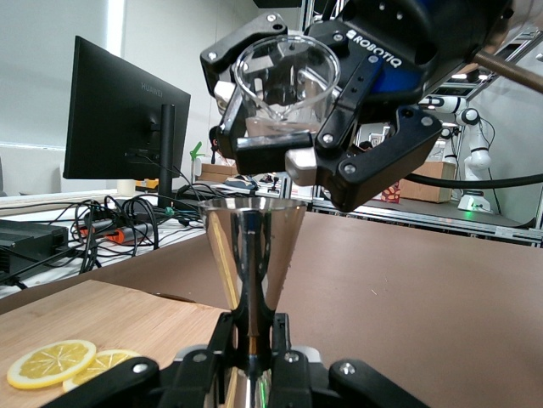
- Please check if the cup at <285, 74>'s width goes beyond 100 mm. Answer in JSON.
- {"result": false}
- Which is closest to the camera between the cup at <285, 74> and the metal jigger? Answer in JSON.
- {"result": "metal jigger"}
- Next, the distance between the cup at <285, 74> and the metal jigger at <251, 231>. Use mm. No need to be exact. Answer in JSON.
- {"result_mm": 104}
